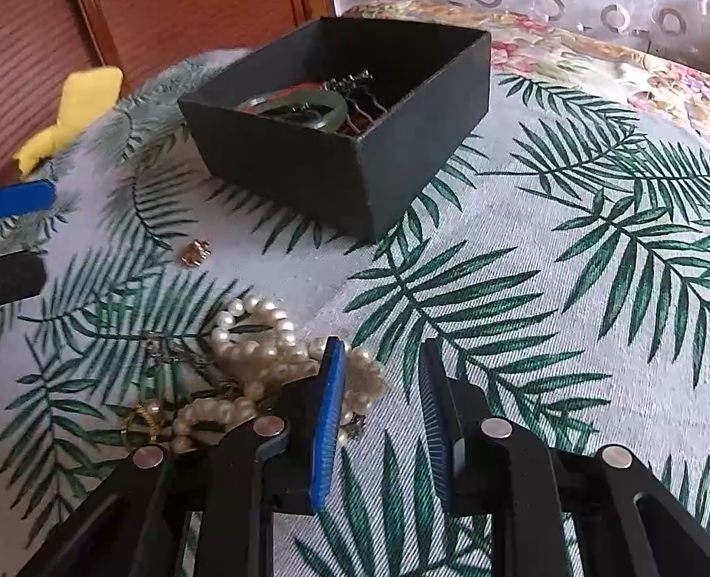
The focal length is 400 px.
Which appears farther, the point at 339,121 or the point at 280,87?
the point at 280,87

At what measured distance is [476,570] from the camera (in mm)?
94

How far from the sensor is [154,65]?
31.09 inches

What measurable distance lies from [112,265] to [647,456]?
268 mm

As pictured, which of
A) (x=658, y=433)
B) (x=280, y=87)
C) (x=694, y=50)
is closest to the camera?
(x=658, y=433)

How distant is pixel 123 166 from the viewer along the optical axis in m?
0.265

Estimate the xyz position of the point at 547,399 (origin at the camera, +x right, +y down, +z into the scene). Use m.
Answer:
(0.065, 0.039, 0.121)

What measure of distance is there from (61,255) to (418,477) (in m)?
0.254

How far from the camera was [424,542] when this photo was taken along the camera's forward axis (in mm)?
103

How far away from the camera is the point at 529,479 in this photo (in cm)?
6.5

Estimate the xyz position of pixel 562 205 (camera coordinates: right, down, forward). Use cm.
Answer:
(9.9, -3.8, 17.0)

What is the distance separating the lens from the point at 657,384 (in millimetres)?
113

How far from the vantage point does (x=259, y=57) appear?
210 mm

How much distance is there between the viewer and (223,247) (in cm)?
19.0

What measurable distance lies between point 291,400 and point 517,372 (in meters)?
0.080

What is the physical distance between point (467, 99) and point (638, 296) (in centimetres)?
12.9

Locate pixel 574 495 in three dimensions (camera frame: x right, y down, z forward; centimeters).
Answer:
(4.4, 4.4, 6.5)

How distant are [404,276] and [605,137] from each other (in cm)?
16.0

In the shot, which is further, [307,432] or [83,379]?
[83,379]

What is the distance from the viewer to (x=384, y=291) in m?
0.160

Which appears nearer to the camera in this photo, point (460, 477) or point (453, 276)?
point (460, 477)

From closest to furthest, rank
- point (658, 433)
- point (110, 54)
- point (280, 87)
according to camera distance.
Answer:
point (658, 433) → point (280, 87) → point (110, 54)

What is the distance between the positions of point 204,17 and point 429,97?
104.4cm
